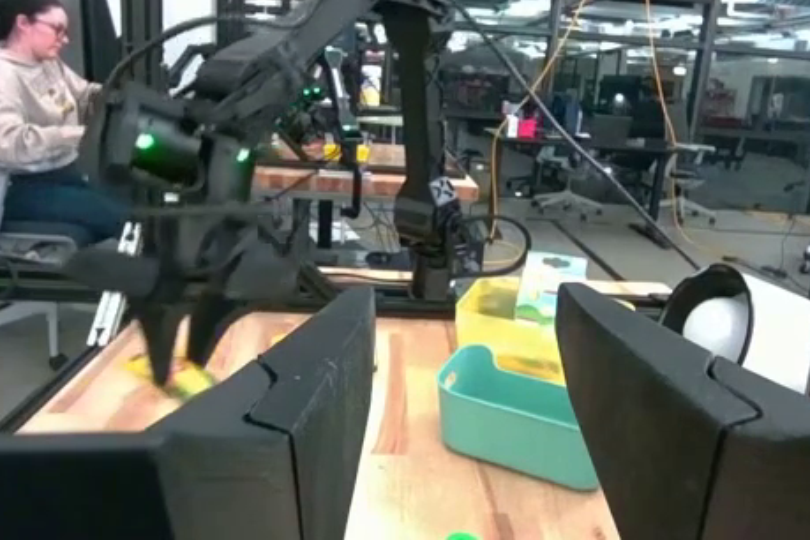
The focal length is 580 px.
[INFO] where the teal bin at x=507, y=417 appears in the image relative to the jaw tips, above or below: below
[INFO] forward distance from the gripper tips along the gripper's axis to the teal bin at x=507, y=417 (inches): 10.4
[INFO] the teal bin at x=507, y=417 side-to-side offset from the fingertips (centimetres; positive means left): -5.5
